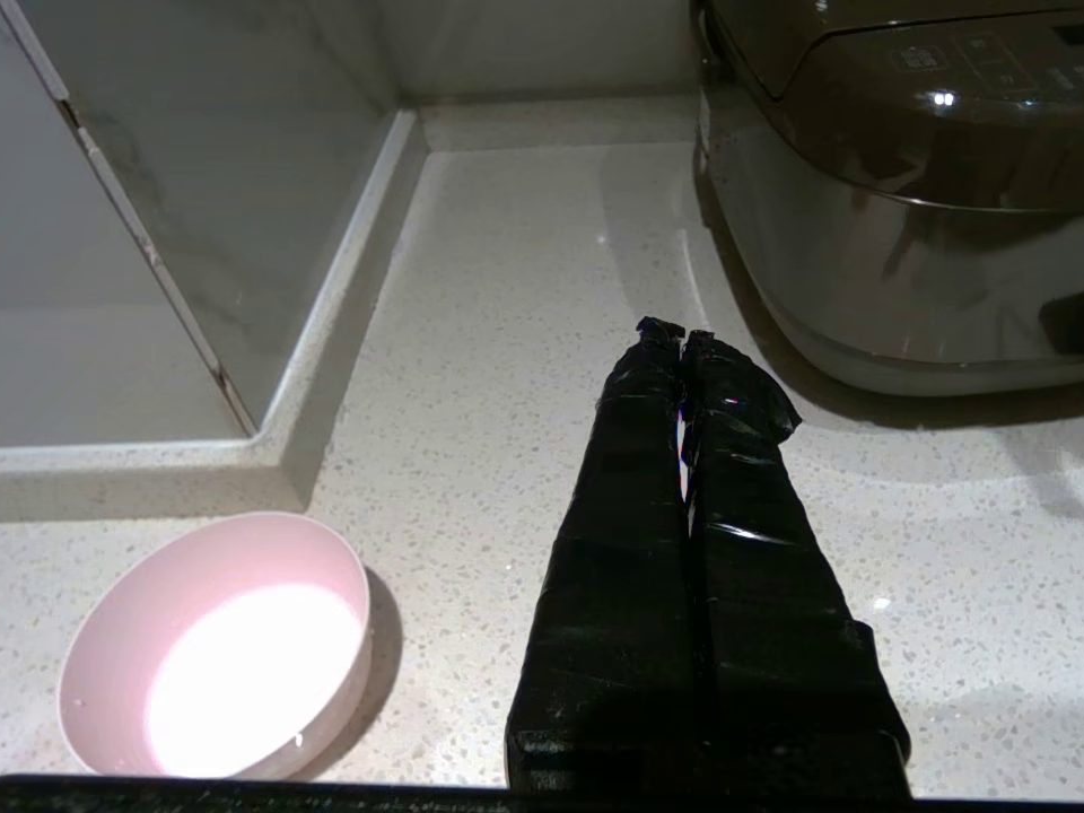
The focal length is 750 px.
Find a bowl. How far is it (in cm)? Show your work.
Position in the image: (218, 648)
Endpoints: (72, 640), (372, 648)
Span in pixels = sqrt((372 - 72)**2 + (648 - 640)**2) = 300 px
Physical span ~ 11.8 cm
Distance = focal length * physical span / span in pixels = 750 * 11.8 / 300 = 29.5 cm
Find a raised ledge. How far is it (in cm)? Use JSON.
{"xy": [332, 338], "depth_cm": 42.1}
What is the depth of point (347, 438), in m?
0.41
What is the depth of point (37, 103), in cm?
22.9
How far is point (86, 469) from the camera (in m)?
0.34
